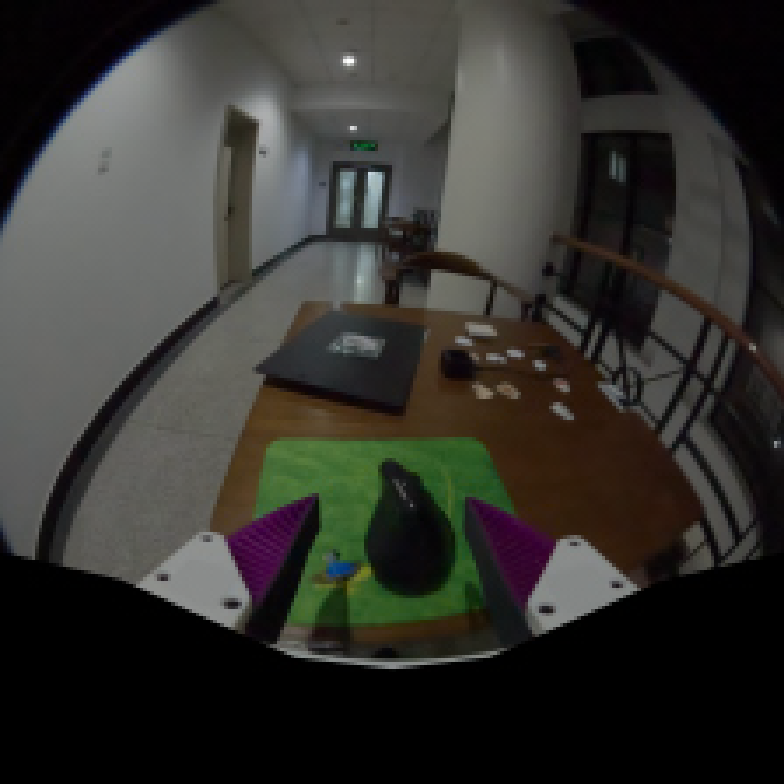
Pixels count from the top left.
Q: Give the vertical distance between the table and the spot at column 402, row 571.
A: 3.7 centimetres
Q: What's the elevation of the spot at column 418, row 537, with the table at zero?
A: 6.2 centimetres
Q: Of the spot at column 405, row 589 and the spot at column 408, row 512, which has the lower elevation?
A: the spot at column 405, row 589
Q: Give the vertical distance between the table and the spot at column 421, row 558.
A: 4.9 centimetres
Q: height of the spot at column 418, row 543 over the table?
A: 5.9 centimetres
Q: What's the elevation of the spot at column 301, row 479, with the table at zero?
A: 0.0 centimetres
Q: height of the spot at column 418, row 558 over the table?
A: 4.9 centimetres
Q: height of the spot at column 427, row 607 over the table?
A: 0.0 centimetres
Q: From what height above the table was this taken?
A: 25.3 centimetres
